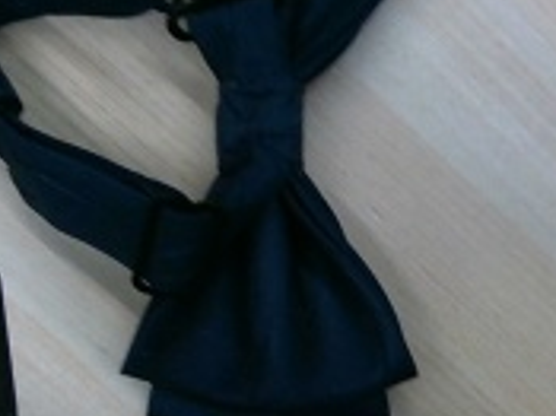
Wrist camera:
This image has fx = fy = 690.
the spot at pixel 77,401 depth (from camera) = 142 mm
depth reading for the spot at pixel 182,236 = 124 mm
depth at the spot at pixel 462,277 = 148 mm
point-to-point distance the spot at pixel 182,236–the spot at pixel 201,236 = 4 mm
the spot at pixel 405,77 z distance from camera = 150 mm
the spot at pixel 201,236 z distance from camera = 126 mm
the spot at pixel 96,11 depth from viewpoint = 146 mm
